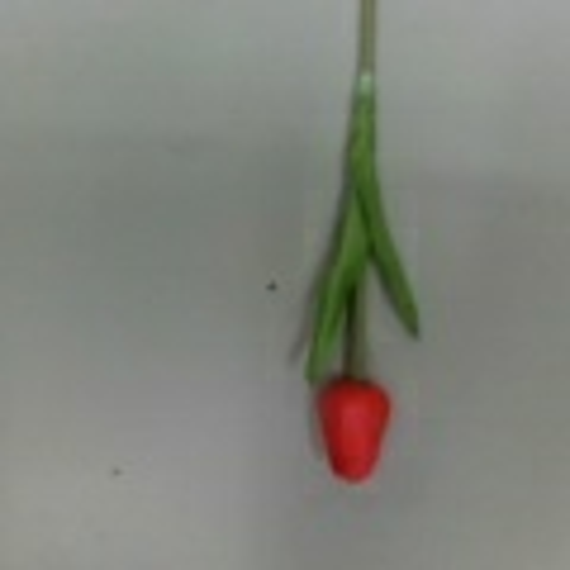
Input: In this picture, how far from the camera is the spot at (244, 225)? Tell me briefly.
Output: Maybe 0.320m.
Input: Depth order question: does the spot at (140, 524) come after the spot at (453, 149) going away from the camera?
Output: Yes
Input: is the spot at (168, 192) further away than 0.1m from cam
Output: Yes
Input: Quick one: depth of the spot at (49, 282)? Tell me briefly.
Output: 0.327m from the camera.
